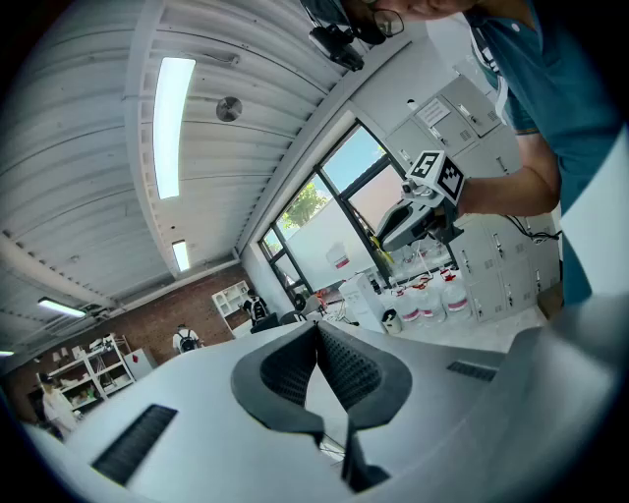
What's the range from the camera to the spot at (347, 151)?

About 2.28 m

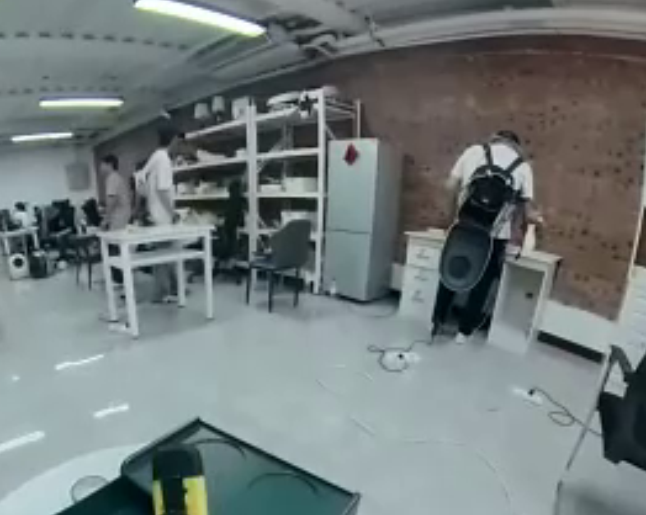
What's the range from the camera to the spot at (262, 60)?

About 5.21 m

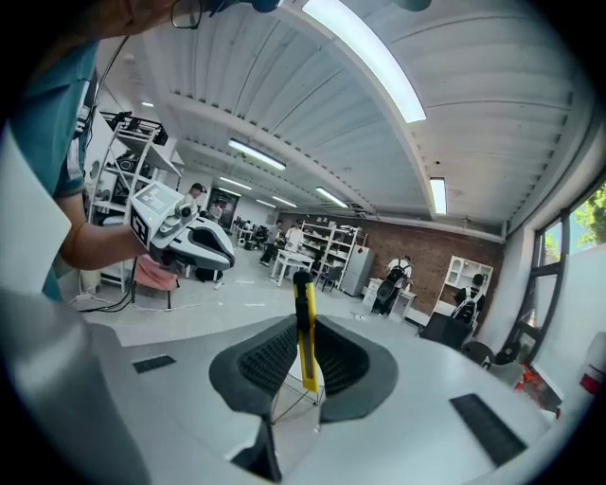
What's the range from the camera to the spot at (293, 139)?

About 2.62 m

